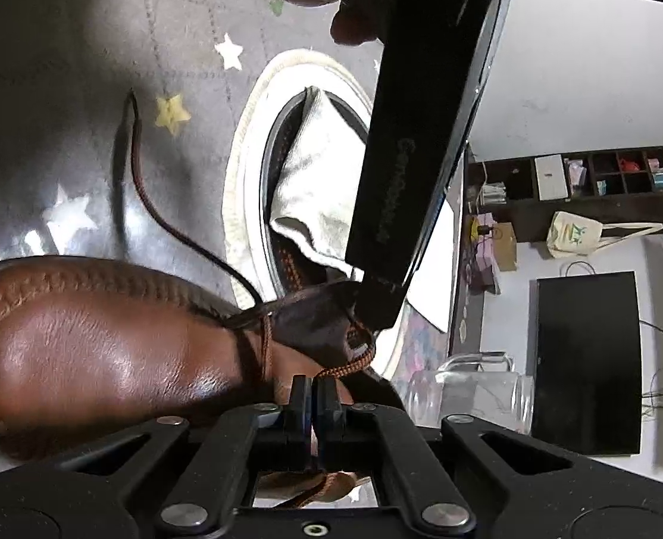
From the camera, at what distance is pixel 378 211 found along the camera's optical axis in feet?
0.358

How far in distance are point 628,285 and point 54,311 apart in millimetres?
2645

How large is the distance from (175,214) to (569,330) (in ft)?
7.992

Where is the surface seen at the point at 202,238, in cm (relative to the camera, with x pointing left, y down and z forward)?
(6.2, -1.5, 20.8)

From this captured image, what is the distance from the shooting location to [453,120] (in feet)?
0.278

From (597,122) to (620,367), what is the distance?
133.4 centimetres

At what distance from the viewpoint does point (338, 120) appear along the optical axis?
320mm

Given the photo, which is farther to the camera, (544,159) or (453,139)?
(544,159)

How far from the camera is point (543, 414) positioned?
2.040 meters

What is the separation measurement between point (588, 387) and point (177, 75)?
2380 mm

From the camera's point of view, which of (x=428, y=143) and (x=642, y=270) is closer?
(x=428, y=143)

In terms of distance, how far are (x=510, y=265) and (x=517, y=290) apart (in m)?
0.151

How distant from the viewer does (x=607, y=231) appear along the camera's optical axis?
88.29 inches

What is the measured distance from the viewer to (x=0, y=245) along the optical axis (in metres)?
0.121

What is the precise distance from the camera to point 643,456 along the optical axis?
165.6 cm

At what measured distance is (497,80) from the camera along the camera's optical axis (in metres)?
2.056

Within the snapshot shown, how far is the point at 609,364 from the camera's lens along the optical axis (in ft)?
6.439

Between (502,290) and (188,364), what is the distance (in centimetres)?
262.3

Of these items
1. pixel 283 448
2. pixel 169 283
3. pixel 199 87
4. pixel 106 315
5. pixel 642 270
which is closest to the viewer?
pixel 283 448

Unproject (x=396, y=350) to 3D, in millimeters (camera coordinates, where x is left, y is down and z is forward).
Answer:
(-62, 77, 417)

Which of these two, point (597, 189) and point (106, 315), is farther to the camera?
point (597, 189)

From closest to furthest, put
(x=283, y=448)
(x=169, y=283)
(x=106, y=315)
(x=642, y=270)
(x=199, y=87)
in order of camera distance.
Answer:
(x=283, y=448), (x=106, y=315), (x=169, y=283), (x=199, y=87), (x=642, y=270)

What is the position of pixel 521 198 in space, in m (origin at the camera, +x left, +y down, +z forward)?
(-1.151, -0.434, 2.502)
